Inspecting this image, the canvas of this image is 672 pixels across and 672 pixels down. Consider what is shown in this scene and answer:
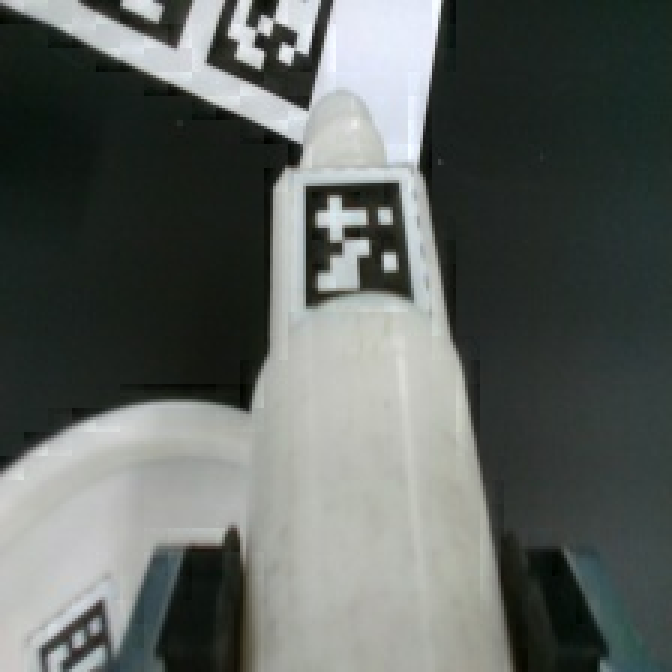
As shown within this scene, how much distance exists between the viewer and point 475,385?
0.177 m

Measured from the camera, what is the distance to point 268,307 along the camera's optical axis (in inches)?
7.07

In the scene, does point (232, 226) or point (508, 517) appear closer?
point (508, 517)

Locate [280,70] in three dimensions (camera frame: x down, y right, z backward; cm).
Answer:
(-6.4, -2.6, -20.8)

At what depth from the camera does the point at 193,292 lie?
0.583 feet

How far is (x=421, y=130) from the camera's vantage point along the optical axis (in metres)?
0.206

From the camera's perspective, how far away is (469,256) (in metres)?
0.191

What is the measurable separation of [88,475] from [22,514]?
20mm

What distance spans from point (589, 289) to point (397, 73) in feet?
0.314

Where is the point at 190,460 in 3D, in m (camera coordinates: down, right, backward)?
(0.024, -0.049, -0.154)

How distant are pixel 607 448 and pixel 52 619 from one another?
189 millimetres

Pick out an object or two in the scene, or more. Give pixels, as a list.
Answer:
- short leg (367, 421)

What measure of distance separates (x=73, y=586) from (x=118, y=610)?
0.015m

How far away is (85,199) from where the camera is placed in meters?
0.184

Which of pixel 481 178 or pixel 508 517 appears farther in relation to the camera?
pixel 481 178

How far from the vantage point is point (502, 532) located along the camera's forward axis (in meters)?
0.164

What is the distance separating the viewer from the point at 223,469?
6.08 inches

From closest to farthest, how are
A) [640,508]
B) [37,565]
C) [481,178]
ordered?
[37,565]
[640,508]
[481,178]
